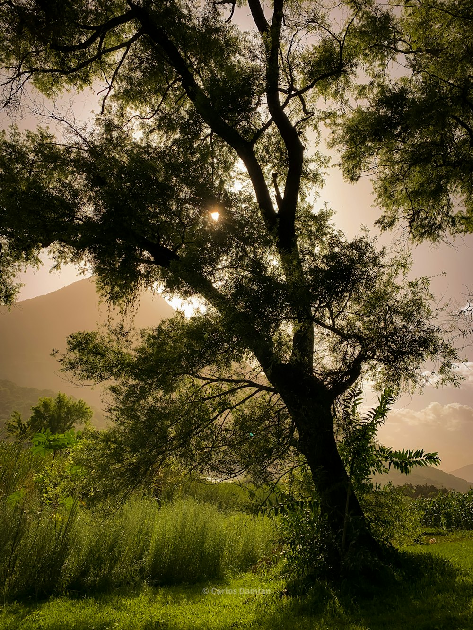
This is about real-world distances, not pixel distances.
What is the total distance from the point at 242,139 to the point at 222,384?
197 inches

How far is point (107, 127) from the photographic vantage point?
7887 mm

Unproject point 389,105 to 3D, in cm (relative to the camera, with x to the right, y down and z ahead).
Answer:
(329, -450, 788)

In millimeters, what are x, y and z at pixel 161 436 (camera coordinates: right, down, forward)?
(-1253, 2019, 6094)

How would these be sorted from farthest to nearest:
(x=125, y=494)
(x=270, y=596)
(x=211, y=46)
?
(x=211, y=46)
(x=125, y=494)
(x=270, y=596)

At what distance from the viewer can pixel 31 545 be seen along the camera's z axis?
5.72 metres

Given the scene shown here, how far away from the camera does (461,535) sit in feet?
33.7

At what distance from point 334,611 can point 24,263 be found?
29.7ft

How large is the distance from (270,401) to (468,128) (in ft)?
22.9

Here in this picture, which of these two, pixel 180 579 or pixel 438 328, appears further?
pixel 180 579

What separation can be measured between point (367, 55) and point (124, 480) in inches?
406

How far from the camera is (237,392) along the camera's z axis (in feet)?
24.7

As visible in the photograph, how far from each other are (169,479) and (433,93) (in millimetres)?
9033

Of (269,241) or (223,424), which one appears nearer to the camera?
(269,241)

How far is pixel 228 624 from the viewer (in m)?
4.26

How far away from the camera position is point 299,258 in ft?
17.7

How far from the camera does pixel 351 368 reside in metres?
5.48

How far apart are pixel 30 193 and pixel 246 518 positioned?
30.7 feet

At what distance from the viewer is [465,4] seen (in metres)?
7.06

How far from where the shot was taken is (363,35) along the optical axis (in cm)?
802

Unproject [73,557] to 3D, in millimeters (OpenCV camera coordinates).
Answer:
(-2707, 4027, 6078)

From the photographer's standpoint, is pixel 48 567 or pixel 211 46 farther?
pixel 211 46

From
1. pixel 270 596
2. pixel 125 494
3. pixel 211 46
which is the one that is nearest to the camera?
pixel 270 596
